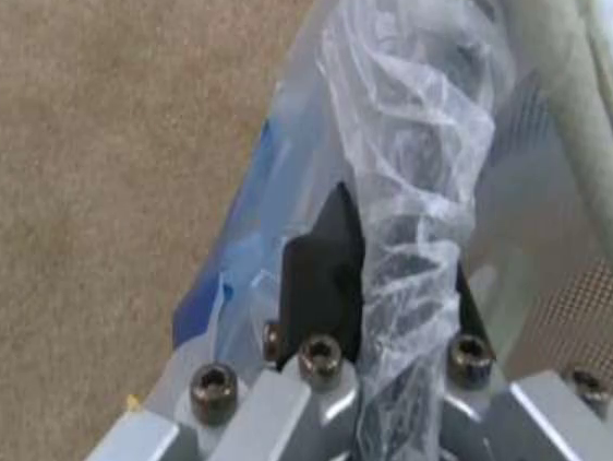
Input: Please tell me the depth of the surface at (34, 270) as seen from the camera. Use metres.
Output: The surface at (34, 270) sits about 0.401 metres away.
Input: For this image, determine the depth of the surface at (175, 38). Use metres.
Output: 0.504 metres.
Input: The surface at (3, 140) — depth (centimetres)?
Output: I'd say 43.5 centimetres.
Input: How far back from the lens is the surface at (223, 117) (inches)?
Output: It's about 18.9 inches away.
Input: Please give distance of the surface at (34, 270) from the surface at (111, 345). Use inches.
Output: It's about 3.0 inches.
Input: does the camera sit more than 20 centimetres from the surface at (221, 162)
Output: yep
